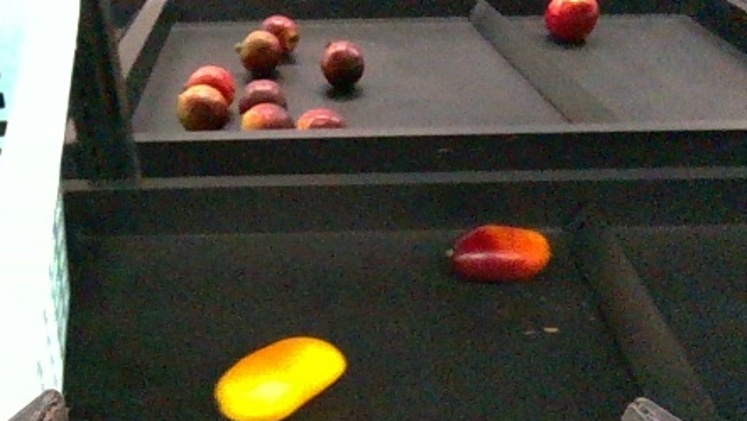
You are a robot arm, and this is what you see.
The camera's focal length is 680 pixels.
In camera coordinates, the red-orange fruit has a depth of 28.6 inches.
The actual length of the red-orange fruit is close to 4.1 inches.
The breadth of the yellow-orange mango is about 2.4 inches.
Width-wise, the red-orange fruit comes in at 2.5 inches.
